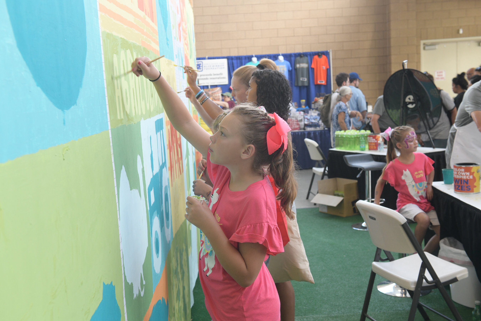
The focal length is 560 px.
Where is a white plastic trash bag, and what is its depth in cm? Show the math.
Pixel: (453, 251)
Endpoints: (439, 241), (472, 264)
Apparent span = sqrt((472 - 439)^2 + (264 - 241)^2) = 40 px
True span ≈ 29.0 cm
Distance from the camera = focal length * true span / apparent span = 560 * 29.0 / 40 = 406.0 cm
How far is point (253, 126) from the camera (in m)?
2.80
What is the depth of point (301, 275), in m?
3.31
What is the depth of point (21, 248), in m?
2.16
